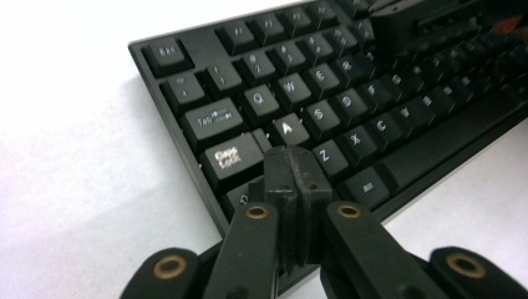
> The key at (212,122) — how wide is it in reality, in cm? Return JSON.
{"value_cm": 1.7}
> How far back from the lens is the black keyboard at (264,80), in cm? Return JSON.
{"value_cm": 13.3}
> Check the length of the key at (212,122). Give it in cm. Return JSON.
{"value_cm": 2.4}
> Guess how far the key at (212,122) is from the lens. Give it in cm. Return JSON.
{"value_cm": 11.6}
